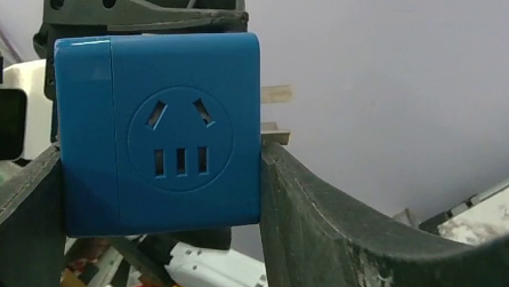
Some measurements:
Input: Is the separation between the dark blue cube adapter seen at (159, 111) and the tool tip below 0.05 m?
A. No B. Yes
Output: B
